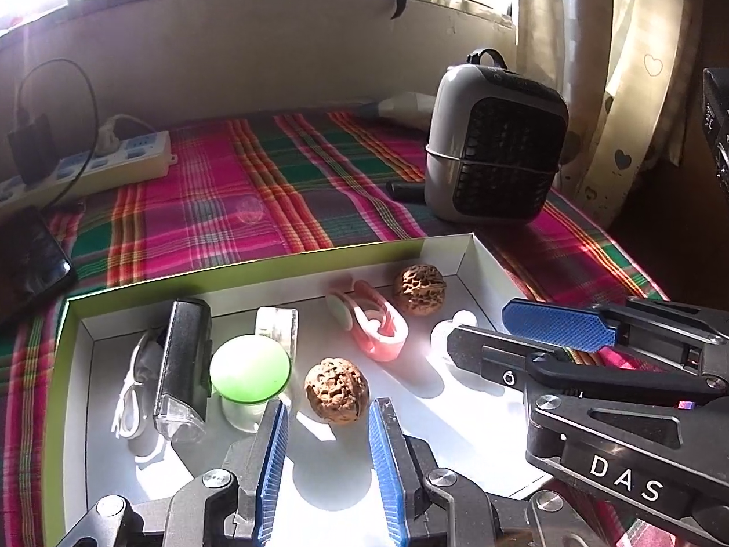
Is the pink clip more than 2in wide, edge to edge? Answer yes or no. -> No.
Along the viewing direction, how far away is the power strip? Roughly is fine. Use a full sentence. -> The estimated depth of the power strip from the camera is 11in.
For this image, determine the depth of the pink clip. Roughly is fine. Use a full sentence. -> The pink clip appears at a camera distance of 7in.
